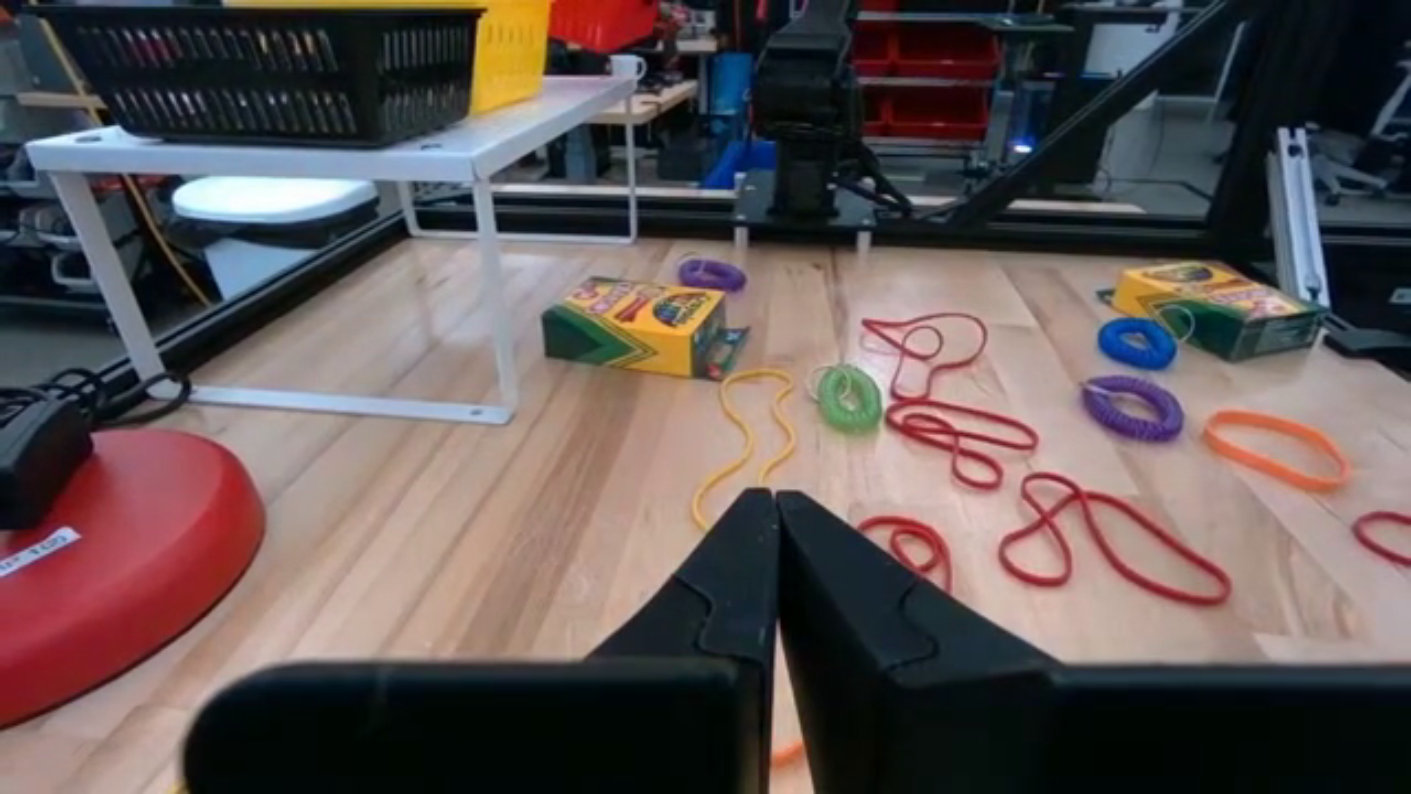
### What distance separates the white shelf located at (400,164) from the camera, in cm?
30.8 cm

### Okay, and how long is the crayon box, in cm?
11.1 cm

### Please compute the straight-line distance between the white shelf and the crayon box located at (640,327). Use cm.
15.5 cm

